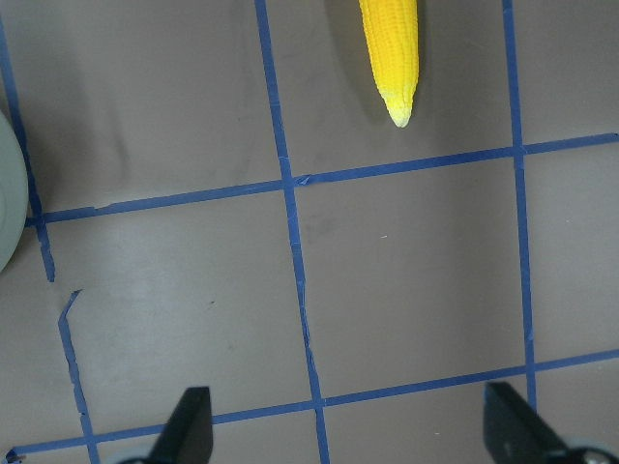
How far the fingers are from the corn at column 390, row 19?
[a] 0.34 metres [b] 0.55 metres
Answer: [a] 0.34 metres
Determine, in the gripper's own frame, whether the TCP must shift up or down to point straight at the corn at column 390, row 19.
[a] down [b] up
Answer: [b] up
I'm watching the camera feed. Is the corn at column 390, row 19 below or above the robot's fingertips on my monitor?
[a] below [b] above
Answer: [b] above
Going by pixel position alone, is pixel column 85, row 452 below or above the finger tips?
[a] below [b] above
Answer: [a] below
